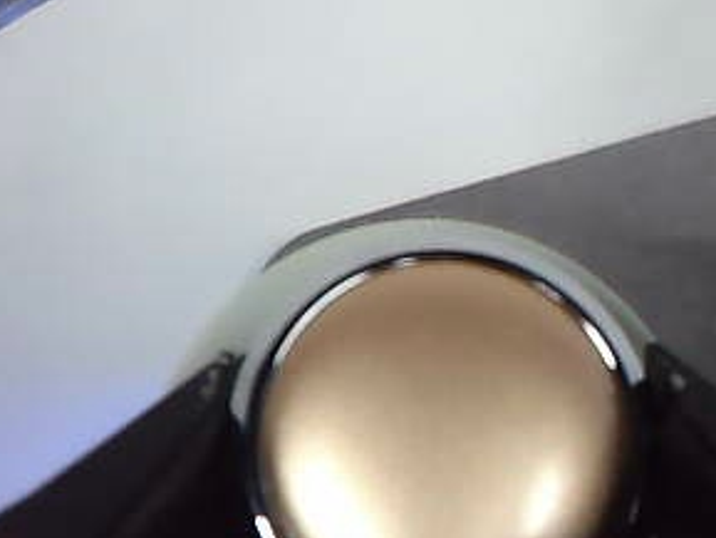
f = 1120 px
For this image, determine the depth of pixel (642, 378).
12.1 cm
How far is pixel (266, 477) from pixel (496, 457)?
2.2 cm
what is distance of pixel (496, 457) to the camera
11.1 cm
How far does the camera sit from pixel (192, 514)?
10.9 cm
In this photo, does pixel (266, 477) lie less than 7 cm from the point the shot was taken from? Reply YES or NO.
NO
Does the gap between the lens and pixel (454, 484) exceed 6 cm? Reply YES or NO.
YES
